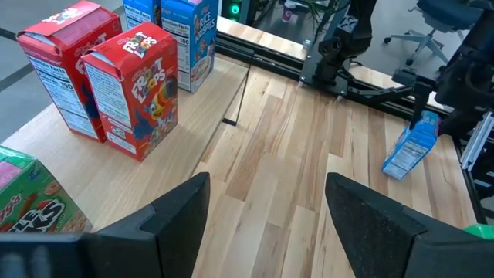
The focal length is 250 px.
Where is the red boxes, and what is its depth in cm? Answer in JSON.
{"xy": [132, 88], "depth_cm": 20.5}
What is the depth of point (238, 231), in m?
0.40
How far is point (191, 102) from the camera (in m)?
0.35
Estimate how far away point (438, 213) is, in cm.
49.4
